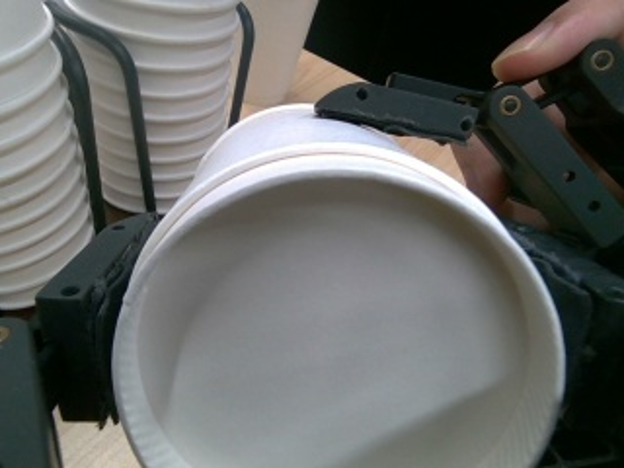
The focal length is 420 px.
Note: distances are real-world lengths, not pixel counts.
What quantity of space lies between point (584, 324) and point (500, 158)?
0.062 metres

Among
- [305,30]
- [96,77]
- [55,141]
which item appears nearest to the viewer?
[55,141]

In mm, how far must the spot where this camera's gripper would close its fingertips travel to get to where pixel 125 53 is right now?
141

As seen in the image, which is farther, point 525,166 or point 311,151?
point 525,166

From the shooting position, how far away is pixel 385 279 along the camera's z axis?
68mm

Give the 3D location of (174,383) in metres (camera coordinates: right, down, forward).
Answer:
(-0.024, 0.026, 0.071)

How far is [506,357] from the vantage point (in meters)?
0.073

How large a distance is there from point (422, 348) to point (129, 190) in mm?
226

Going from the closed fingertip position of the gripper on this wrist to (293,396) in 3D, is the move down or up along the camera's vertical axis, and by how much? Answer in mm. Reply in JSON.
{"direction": "down", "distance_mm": 20}

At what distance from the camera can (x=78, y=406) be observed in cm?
7.1

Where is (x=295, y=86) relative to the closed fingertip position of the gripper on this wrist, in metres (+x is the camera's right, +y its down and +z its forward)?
(-0.017, -0.164, 0.335)

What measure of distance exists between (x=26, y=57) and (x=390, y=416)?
16.0cm

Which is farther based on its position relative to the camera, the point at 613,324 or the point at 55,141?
the point at 55,141

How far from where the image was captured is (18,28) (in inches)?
5.28

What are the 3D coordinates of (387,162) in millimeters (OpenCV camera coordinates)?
(11, -11, 64)

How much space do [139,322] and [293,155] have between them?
0.036 meters

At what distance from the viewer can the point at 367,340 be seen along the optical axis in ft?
0.232

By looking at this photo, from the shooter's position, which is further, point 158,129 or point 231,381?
point 158,129

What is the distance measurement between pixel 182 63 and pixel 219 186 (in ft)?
0.544

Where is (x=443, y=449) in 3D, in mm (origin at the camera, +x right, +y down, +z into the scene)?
(23, 38, 77)

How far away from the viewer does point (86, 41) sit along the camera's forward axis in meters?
0.188

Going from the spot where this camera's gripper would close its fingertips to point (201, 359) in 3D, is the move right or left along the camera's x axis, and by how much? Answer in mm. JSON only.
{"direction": "left", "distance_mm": 17}

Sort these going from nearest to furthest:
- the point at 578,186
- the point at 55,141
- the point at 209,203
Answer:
1. the point at 209,203
2. the point at 578,186
3. the point at 55,141

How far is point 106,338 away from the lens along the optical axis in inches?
2.75

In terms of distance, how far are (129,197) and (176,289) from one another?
0.699ft

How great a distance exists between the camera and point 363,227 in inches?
2.59

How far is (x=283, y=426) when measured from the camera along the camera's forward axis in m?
0.074
